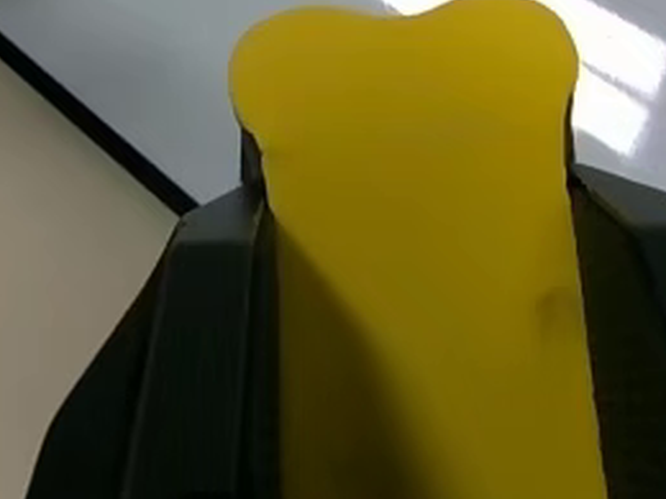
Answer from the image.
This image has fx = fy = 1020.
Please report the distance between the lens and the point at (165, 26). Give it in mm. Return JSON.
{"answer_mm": 203}
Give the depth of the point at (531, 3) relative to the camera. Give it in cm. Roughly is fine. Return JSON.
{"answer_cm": 10}
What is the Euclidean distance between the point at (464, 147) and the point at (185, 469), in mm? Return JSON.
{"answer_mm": 43}
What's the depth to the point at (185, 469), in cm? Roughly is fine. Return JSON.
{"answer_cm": 6}
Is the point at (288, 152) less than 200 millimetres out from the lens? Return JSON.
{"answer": true}
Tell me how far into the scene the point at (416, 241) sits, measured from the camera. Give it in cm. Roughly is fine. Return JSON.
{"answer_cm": 9}
